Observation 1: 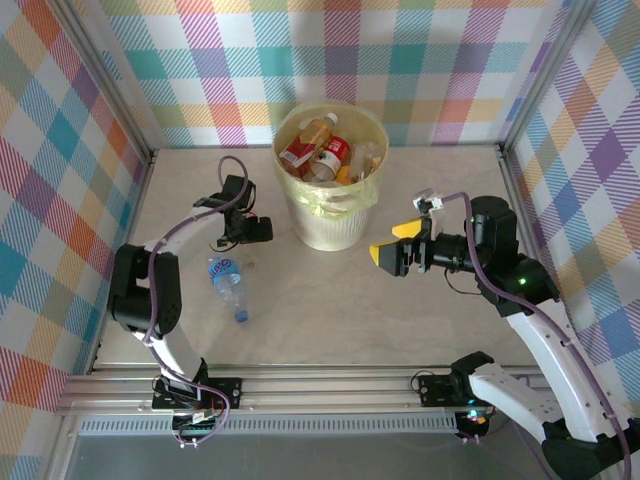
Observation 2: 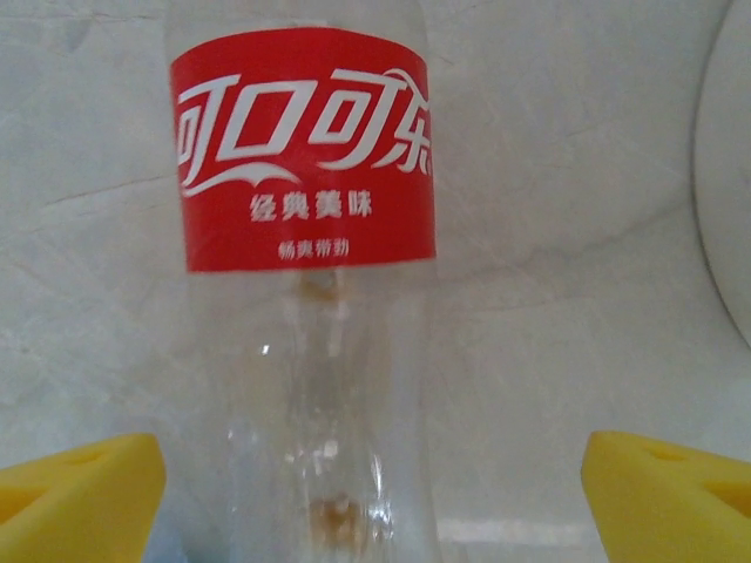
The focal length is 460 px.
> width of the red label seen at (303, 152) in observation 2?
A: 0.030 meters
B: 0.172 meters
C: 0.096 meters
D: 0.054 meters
D: 0.054 meters
